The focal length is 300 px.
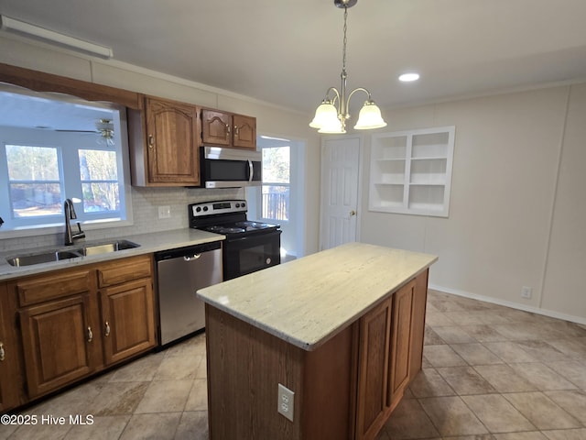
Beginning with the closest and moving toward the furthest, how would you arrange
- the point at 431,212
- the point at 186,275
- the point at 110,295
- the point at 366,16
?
the point at 366,16 < the point at 110,295 < the point at 186,275 < the point at 431,212

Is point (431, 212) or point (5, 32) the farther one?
point (431, 212)

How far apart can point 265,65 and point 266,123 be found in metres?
1.34

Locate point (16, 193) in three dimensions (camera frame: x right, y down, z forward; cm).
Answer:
(-480, -45, 512)

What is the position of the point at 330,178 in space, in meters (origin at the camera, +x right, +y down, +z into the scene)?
(0.62, -0.68, 4.84)

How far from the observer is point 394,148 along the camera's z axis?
432 cm

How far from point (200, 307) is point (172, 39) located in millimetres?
2184

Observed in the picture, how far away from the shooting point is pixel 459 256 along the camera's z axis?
375 cm

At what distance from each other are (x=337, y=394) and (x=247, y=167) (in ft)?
8.33

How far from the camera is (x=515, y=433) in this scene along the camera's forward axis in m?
1.75

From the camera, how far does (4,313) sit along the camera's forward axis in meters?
1.71

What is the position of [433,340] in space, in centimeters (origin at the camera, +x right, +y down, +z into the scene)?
(132, 113, 277)

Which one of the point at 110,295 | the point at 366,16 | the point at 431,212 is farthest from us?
the point at 431,212

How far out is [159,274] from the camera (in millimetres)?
2395

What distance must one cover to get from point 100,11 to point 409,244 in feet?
13.0

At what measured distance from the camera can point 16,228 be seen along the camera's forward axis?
7.10 feet

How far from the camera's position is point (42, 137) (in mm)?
5332

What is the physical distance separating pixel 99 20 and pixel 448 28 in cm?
227

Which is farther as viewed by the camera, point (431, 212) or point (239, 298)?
point (431, 212)

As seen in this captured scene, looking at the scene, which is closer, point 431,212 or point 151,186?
point 151,186

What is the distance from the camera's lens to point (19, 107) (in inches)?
138

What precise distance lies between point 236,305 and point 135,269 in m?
1.35

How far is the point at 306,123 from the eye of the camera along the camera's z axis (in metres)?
4.60
